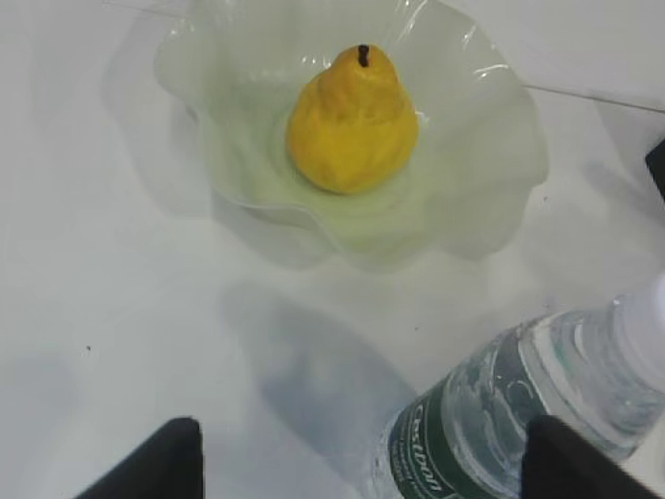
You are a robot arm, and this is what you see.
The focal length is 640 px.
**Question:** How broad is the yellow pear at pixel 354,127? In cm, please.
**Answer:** 6.9 cm

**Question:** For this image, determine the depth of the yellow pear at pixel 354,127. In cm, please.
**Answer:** 33.1 cm

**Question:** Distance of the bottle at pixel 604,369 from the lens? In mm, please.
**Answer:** 184 mm

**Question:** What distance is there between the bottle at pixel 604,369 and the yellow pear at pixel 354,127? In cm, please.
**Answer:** 19.5 cm

